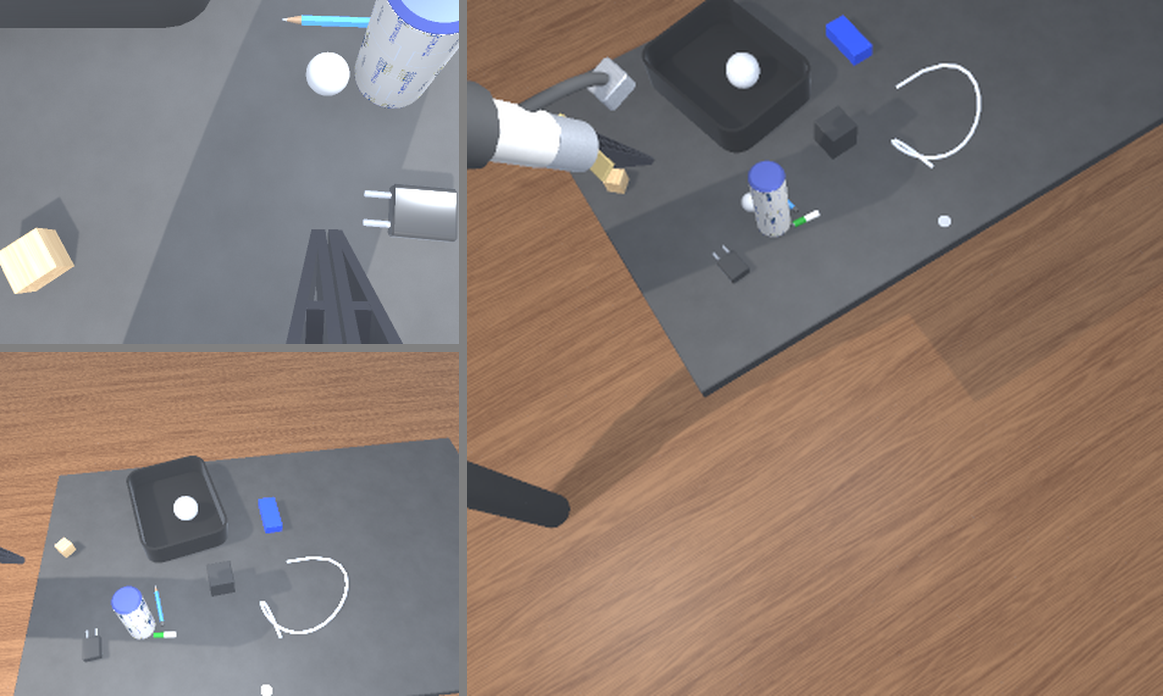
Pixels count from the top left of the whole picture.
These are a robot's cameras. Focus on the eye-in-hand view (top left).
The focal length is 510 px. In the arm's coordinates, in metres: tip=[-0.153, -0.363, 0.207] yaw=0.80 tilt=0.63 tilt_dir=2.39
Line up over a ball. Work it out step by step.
Ball: pixel (327, 73)
Where the gripper would land, going straight down: (303, 252)
Error right in the picture ≈ 0.016 m
Error up in the picture ≈ 0.116 m
Picture right, in the arm's axes = (cos(yaw), sin(yaw)) = (cos(0.80), sin(0.80)) = (0.697, 0.717)
Picture up, in the arm's axes = (-sin(yaw), cos(yaw)) = (-0.717, 0.697)
Move = error right · picture right + error up · picture up = 0.016 · (0.697, 0.717) + 0.116 · (-0.717, 0.697) = (-0.072, 0.092) m
Goal = tip + move = (-0.153, -0.363) + (-0.072, 0.092) = (-0.225, -0.271) m
Distance to move = √((-0.072)² + 0.092²) = 0.117 m
Lined up before the move (within 0.02 m)? 0.117 ≥ 0.02, so no
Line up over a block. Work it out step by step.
Block: pixel (34, 260)
Where the gripper would land, going straight down: (303, 252)
Error right in the picture ≈ -0.164 m
Error up in the picture ≈ -0.006 m
Picture right, in the arm's axes = (cos(yaw), sin(yaw)) = (cos(0.80), sin(0.80)) = (0.697, 0.717)
Picture up, in the arm's axes = (-sin(yaw), cos(yaw)) = (-0.717, 0.697)
Move = error right · picture right + error up · picture up = -0.164 · (0.697, 0.717) + (-0.006) · (-0.717, 0.697) = (-0.110, -0.122) m
Goal = tip + move = (-0.153, -0.363) + (-0.110, -0.122) = (-0.263, -0.485) m
Distance to move = √((-0.110)² + (-0.122)²) = 0.164 m
Lined up before the move (within 0.02 m)? 0.164 ≥ 0.02, so no
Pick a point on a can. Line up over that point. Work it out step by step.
Can: pixel (420, 18)
Where the gripper would land, going straight down: (303, 252)
Error right in the picture ≈ 0.052 m
Error up in the picture ≈ 0.106 m
Picture right, in the arm's axes = (cos(yaw), sin(yaw)) = (cos(0.80), sin(0.80)) = (0.697, 0.717)
Picture up, in the arm's axes = (-sin(yaw), cos(yaw)) = (-0.717, 0.697)
Move = error right · picture right + error up · picture up = 0.052 · (0.697, 0.717) + 0.106 · (-0.717, 0.697) = (-0.040, 0.111) m
Goal = tip + move = (-0.153, -0.363) + (-0.040, 0.111) = (-0.193, -0.252) m
Distance to move = √((-0.040)² + 0.111²) = 0.118 m
Lined up before the move (within 0.02 m)? 0.118 ≥ 0.02, so no
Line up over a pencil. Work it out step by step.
Pencil: pixel (328, 21)
Where the gripper would land, going straight down: (303, 252)
Error right in the picture ≈ 0.018 m
Error up in the picture ≈ 0.165 m
Picture right, in the arm's axes = (cos(yaw), sin(yaw)) = (cos(0.80), sin(0.80)) = (0.697, 0.717)
Picture up, in the arm's axes = (-sin(yaw), cos(yaw)) = (-0.717, 0.697)
Move = error right · picture right + error up · picture up = 0.018 · (0.697, 0.717) + 0.165 · (-0.717, 0.697) = (-0.106, 0.128) m
Goal = tip + move = (-0.153, -0.363) + (-0.106, 0.128) = (-0.259, -0.235) m
Distance to move = √((-0.106)² + 0.128²) = 0.166 m
Lined up before the move (within 0.02 m)? 0.166 ≥ 0.02, so no
